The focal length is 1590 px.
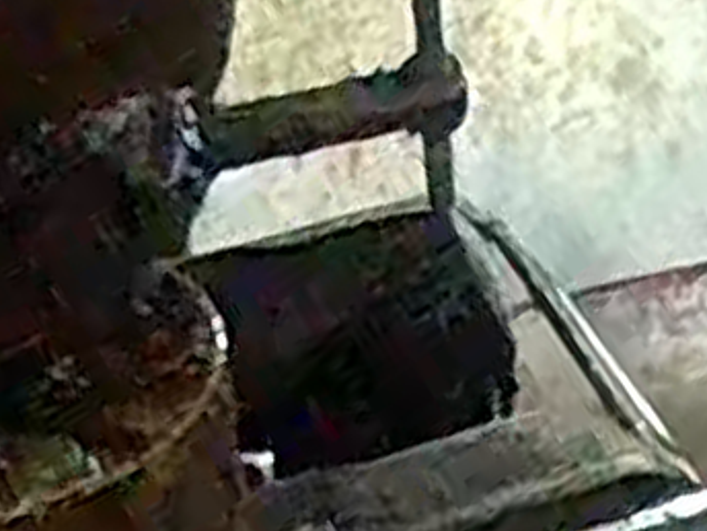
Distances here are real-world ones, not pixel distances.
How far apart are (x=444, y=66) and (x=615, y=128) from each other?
1510 millimetres

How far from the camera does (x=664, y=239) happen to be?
2.00 metres

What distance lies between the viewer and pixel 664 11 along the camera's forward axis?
1849 millimetres

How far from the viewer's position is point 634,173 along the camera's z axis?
6.338 feet

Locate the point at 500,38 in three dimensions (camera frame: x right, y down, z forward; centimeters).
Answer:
(16.3, -24.9, 176.6)

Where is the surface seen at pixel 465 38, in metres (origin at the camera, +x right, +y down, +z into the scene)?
(0.123, -0.246, 1.744)

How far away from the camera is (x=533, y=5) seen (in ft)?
5.79

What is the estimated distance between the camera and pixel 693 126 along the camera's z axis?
1.94m

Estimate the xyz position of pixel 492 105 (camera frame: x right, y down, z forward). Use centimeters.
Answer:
(15.8, -18.0, 181.3)

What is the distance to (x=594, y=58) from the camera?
1.84 metres

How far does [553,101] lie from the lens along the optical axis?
72.55 inches

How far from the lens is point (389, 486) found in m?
0.64

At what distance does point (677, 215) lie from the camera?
6.543ft
